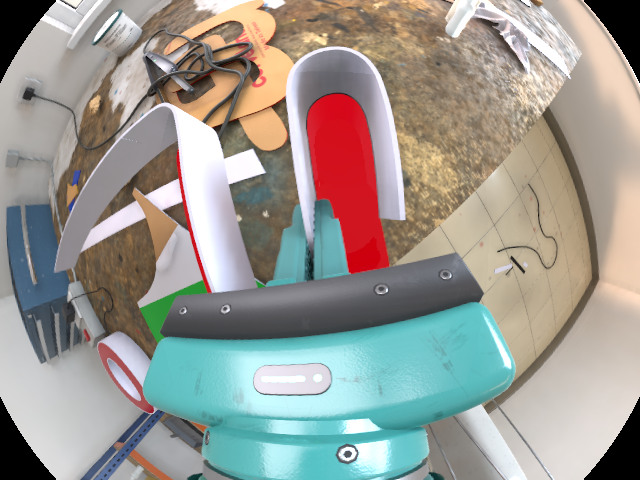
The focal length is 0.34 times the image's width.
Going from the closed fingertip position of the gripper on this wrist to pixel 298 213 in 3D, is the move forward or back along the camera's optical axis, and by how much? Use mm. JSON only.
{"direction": "back", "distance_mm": 18}

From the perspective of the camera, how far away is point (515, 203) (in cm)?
89.2

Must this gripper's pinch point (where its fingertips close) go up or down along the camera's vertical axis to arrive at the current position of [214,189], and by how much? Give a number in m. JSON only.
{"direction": "up", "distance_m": 0.020}

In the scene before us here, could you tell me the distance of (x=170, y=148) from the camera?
9.96 inches

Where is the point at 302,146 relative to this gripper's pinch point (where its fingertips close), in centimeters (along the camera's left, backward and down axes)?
(0.7, 2.6, -4.0)

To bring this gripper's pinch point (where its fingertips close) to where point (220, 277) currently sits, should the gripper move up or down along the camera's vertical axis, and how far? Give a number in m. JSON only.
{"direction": "down", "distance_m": 0.044}

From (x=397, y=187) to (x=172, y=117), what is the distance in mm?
185

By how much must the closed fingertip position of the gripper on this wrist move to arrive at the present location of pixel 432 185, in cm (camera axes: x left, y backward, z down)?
(-14.0, -7.9, -4.7)

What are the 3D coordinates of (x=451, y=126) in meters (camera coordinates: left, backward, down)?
(-0.173, -0.218, -0.149)

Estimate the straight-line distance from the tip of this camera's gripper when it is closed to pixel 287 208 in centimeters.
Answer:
10.5

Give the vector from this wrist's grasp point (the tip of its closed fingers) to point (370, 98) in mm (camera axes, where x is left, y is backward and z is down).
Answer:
(-39, 29, -78)

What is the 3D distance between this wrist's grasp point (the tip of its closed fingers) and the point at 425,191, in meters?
0.158

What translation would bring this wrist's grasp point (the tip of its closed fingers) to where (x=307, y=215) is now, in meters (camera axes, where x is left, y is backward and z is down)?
(0.003, 0.042, 0.006)

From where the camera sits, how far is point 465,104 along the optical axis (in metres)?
0.210

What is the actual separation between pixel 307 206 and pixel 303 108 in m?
0.086

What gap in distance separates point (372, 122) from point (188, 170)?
13.2 cm

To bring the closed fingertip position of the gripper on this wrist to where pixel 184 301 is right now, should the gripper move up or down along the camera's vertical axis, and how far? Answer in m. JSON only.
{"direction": "down", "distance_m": 0.043}

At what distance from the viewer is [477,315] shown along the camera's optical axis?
43mm

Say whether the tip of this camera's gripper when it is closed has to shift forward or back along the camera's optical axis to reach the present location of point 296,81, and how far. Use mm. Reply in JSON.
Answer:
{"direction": "back", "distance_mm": 43}

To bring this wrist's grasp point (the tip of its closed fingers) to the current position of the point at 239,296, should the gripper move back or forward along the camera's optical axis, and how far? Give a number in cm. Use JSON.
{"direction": "back", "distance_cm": 8.3}
